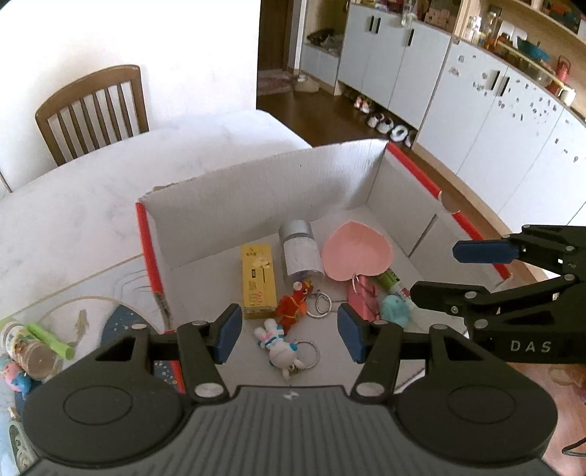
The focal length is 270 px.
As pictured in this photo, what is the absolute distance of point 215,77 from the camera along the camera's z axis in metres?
1.001

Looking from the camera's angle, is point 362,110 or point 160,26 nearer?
point 160,26

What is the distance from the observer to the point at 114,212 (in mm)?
331

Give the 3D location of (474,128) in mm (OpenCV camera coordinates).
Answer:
(1147, -722, 1319)

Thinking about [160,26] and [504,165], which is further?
[504,165]

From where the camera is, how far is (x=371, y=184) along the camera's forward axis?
34.4 centimetres

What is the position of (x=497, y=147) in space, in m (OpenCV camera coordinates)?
(1.251, -0.584, 1.227)

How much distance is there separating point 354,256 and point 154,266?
0.644 feet

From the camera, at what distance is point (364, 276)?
274mm

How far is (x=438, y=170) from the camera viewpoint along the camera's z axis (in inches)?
67.28

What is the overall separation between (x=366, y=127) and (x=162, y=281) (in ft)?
7.234

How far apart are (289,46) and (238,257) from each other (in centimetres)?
296.7

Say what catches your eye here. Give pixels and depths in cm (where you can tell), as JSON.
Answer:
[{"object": "white cardboard box", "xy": [256, 183], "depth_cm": 26.1}, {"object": "white rabbit keychain", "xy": [280, 345], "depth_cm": 22.9}, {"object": "clear bottle", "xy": [300, 256]}, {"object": "pale table", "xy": [91, 205], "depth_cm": 33.4}, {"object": "pink heart-shaped dish", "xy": [357, 256], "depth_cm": 28.4}, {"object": "yellow carton", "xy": [258, 280], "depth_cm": 25.5}]

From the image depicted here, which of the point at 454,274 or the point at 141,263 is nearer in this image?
the point at 454,274

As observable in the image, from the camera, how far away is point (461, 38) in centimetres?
106.8

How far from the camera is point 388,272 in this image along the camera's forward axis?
0.287 meters

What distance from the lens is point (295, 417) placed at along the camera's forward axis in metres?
0.048

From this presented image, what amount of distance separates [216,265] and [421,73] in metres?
1.927
